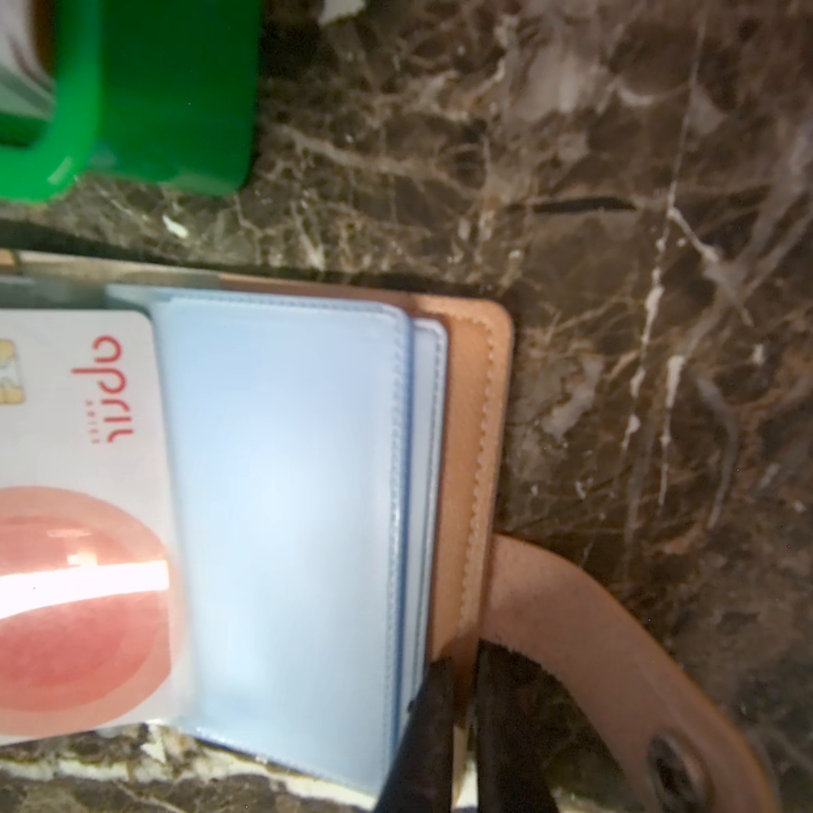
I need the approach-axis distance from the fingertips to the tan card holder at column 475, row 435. 0.4 in
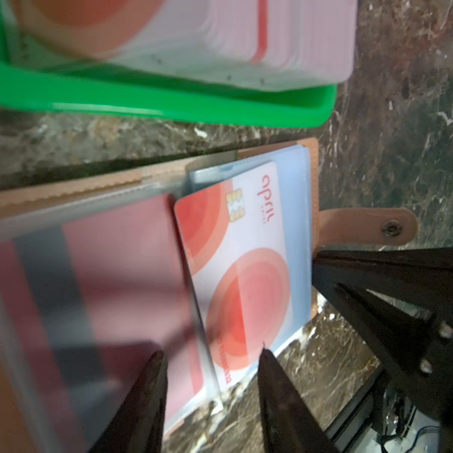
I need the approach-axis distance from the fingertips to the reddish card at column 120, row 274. 0.2 in
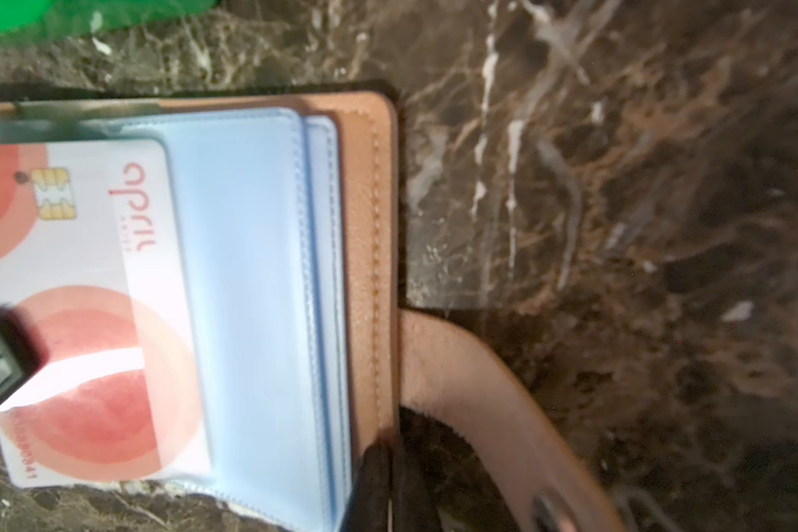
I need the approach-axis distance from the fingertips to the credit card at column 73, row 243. 0.6 in
